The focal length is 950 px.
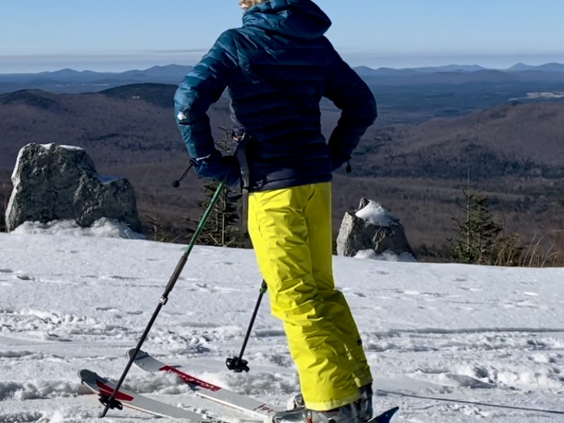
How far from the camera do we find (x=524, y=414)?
4739mm

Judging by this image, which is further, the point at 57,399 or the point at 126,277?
the point at 126,277

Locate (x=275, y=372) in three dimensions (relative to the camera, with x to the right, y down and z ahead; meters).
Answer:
(-0.04, 0.84, 5.05)

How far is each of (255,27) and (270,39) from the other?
0.26 ft

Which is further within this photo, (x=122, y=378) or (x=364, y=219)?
(x=364, y=219)

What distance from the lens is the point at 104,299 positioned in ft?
22.1

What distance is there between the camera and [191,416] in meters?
4.16

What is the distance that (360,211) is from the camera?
44.0 ft

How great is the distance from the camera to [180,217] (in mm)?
60900

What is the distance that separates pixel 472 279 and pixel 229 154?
534 cm

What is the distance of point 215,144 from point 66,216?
7.65 m

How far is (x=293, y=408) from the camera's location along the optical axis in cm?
401

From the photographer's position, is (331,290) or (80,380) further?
(80,380)

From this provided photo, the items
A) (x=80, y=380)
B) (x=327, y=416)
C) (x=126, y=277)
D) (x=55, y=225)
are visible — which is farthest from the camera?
(x=55, y=225)

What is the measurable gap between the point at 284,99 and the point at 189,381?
1630mm

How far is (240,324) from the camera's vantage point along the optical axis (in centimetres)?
618

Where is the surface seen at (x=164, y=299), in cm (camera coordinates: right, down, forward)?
(-53, 40, 426)

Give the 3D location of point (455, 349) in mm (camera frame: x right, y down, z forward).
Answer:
(1044, 836, 5959)

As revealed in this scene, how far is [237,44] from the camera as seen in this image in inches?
145

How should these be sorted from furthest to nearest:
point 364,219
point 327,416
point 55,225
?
point 364,219
point 55,225
point 327,416

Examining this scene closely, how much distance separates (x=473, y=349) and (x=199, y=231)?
2.56 meters

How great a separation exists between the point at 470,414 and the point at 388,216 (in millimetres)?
8813

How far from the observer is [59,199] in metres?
11.2
